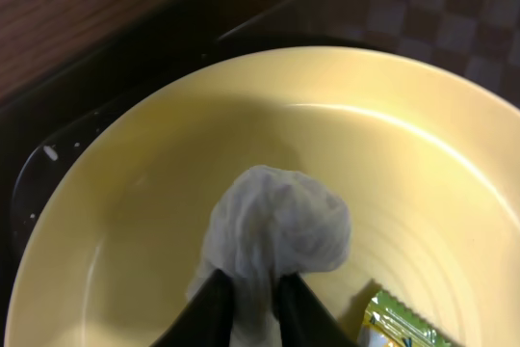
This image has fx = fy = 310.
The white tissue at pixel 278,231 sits 0.020 metres from the gripper's fingertips.
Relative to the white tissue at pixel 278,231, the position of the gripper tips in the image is lower.
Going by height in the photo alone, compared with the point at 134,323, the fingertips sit higher.
